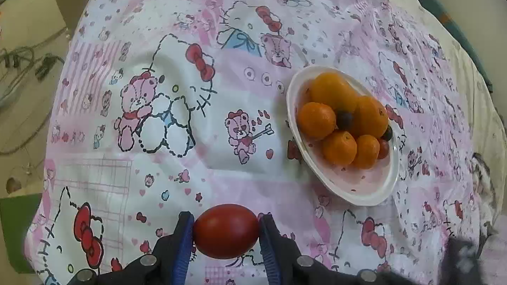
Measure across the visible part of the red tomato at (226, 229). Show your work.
Real size ≈ 3.2 cm
Edges: (226, 203), (226, 259)
Size in the image = 259 − 203 = 56 px
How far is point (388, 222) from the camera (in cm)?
23.0
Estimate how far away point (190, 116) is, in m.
0.199
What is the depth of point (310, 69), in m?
0.251
